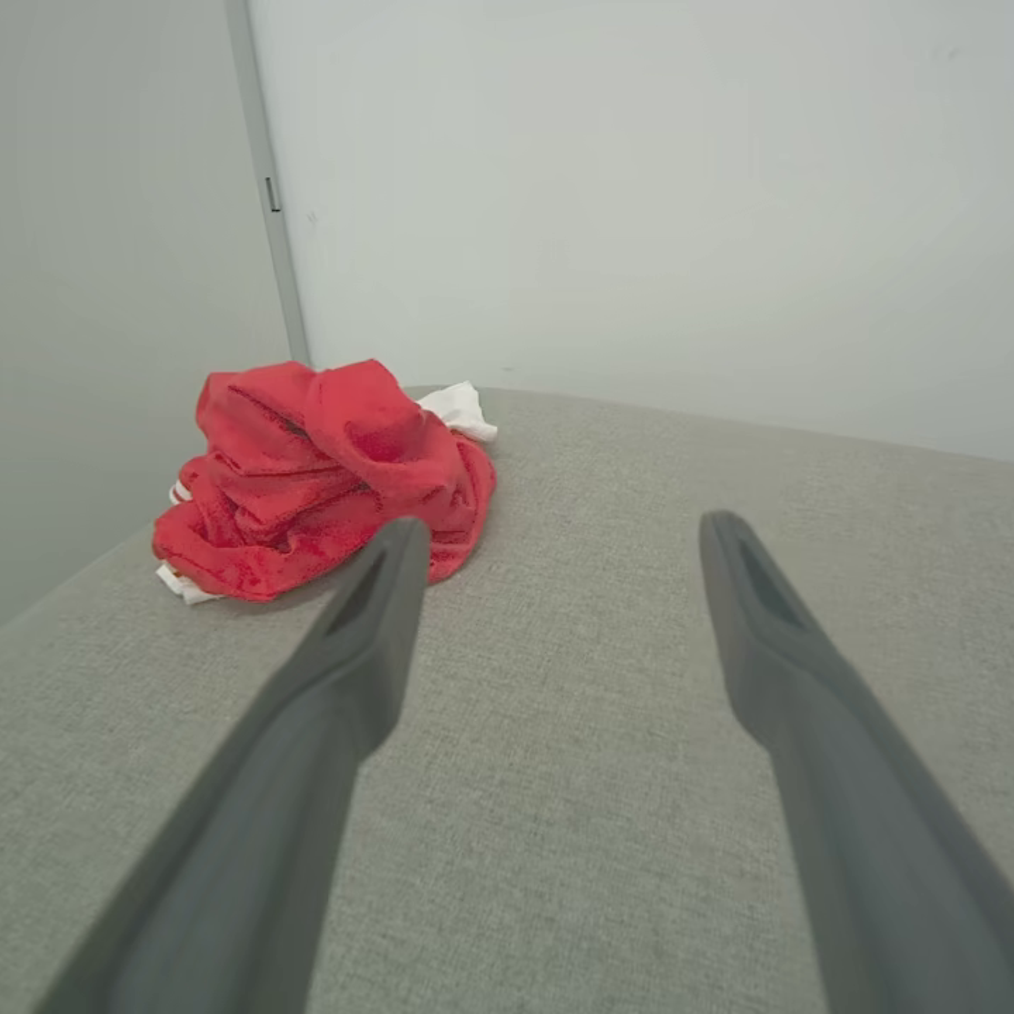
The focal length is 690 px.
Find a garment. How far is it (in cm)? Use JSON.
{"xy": [318, 480], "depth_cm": 30.3}
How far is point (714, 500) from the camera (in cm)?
38.7
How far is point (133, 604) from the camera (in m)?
0.319
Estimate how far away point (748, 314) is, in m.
0.676
